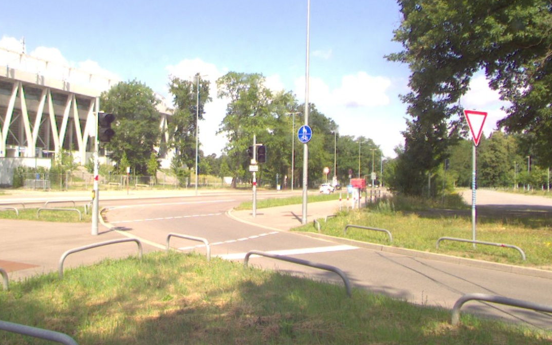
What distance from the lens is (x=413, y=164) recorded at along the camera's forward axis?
110 ft

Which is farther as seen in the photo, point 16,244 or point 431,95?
point 431,95

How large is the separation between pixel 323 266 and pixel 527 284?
318 centimetres

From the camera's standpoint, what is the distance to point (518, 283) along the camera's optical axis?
28.9ft

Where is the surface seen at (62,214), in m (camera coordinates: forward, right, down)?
(17.80, -7.97, 1.53)

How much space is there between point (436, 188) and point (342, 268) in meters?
32.0

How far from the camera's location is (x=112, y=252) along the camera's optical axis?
31.5ft

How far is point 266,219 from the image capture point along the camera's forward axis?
2095 cm

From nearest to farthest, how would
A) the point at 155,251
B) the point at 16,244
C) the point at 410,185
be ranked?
the point at 155,251, the point at 16,244, the point at 410,185

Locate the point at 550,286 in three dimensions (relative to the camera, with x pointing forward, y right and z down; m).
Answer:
(8.59, 4.23, 1.72)

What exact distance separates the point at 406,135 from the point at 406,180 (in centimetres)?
347

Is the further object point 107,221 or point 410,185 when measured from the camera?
point 410,185

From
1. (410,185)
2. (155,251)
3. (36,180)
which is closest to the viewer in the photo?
(155,251)

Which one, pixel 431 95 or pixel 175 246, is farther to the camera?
pixel 431 95

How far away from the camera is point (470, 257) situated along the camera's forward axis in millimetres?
10823

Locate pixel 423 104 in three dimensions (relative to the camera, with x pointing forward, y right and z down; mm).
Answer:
(18882, 5161, -2343)

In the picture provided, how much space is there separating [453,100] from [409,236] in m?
6.39

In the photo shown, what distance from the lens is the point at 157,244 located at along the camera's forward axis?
1131 cm

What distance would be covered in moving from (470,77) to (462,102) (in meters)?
0.84

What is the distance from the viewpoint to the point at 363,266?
956cm

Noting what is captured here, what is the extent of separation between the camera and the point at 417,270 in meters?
9.54

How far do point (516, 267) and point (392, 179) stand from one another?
27583mm

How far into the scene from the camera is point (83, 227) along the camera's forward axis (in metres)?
14.5
